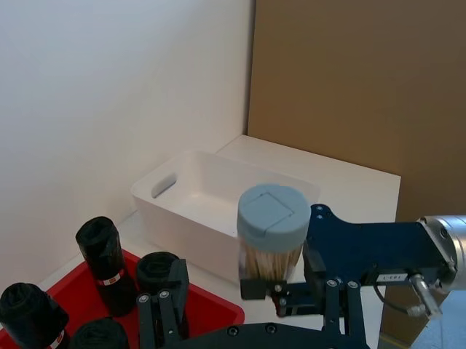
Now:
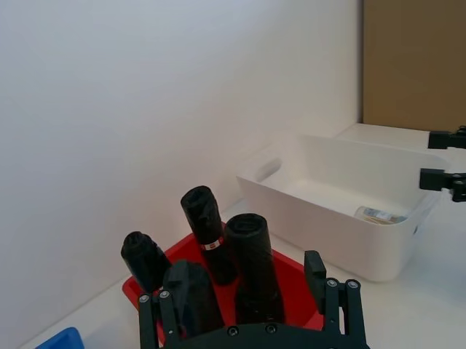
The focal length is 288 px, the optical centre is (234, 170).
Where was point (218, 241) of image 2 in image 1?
[118, 275]
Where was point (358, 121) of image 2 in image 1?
[243, 133]
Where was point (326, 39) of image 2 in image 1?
[222, 56]
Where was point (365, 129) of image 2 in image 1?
[249, 142]
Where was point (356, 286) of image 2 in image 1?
on the gripper
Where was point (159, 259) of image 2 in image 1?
[53, 313]
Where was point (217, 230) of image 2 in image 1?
[118, 263]
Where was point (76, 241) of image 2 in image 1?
out of view
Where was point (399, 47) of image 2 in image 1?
[281, 74]
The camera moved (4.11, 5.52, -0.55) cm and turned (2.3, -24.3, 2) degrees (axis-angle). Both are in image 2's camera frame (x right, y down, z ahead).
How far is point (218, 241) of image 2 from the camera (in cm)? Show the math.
In image 1: (118, 275)
Lens distortion: small
Without the rotation = (118, 275) rotated by (-2.3, 24.3, -2) degrees = (249, 282)
Parallax in y = 282 − 241 = 41 px
Pixels from centre = 282 − 170 = 112 px
Depth = (focal length × move down − pixels from centre × move ahead) ÷ parallax = (288 × 5.52 − 112 × (-0.55)) ÷ 41 = (1589.76 − (-61.6)) ÷ 41 = 1651.36 ÷ 41 = 40.3 cm
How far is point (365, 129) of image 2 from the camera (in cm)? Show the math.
In image 1: (249, 142)
Lens distortion: small
Without the rotation = (249, 142) rotated by (-2.3, 24.3, -2) degrees = (381, 148)
Parallax in y = 148 − 129 = 19 px
Pixels from centre = 148 − 170 = -22 px
Depth = (focal length × move down − pixels from centre × move ahead) ÷ parallax = (288 × 5.52 − (-22) × (-0.55)) ÷ 19 = (1589.76 − 12.1) ÷ 19 = 1577.66 ÷ 19 = 83.0 cm
